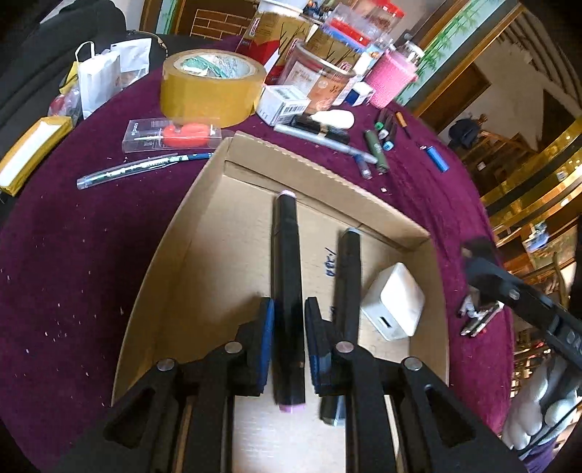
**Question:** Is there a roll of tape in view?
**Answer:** Yes, a yellowish roll.

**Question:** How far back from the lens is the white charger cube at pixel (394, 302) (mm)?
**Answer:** The white charger cube at pixel (394, 302) appears at a camera distance of 149 millimeters.

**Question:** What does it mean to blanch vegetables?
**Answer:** Boil briefly, then chill quickly.

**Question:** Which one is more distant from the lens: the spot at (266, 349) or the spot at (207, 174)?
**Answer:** Between the spot at (266, 349) and the spot at (207, 174), the one lying at greater depth is the spot at (207, 174).

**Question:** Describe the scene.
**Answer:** Black gripper fingers reach over an open beige box holding two long black pen-like items and a white cube. Around it, a dark purple cloth holds pens, a roll of tape, jars and other small things. Ornate gold-coloured furniture stands in the background.

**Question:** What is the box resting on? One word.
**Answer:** Tablecloth

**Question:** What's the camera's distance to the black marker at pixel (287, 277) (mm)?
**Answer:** The distance between the camera and the black marker at pixel (287, 277) comes out to 132 millimeters.

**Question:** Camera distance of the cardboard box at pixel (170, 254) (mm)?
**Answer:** In this image, the depth of the cardboard box at pixel (170, 254) is roughly 104 millimeters.

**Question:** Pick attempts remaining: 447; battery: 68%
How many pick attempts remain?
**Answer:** There are 447 pick attempts remaining.

